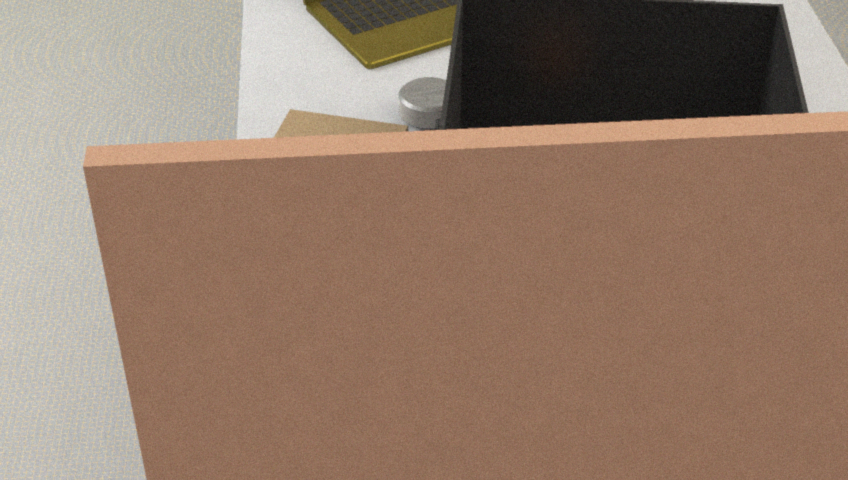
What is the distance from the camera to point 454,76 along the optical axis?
156.5 centimetres

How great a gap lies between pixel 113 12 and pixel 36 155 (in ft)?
1.97

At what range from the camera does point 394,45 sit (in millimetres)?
1954

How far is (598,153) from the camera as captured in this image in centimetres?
77.8

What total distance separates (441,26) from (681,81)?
17.15 inches

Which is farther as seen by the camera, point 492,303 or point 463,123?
point 463,123

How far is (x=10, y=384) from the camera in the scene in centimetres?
227.6

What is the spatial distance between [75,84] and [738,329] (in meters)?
2.38

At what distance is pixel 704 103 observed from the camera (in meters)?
1.73

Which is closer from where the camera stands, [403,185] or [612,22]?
[403,185]

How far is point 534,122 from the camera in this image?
69.66 inches

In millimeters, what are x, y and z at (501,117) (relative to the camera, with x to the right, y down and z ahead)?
(104, -164, 1769)

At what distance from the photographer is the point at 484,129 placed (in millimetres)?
783

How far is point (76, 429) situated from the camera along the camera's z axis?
7.205 ft

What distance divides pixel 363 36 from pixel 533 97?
0.35m

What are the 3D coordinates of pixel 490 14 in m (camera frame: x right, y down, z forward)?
(0.084, -0.285, 1.671)

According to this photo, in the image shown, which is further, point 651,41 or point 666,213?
point 651,41

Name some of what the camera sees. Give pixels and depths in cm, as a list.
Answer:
- can [422,102]: 179.6 cm
